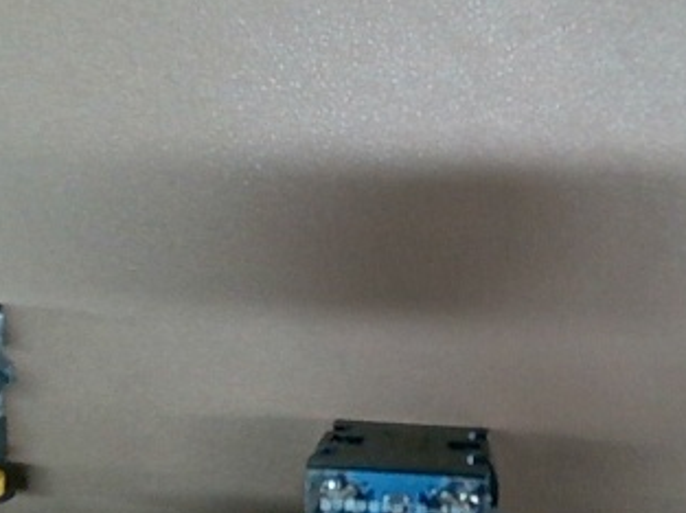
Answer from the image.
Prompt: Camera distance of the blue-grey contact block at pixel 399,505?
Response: 0.148 metres

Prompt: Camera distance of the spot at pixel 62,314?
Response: 0.183 metres

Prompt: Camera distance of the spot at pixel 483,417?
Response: 0.172 metres

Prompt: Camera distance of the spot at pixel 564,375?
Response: 0.168 metres

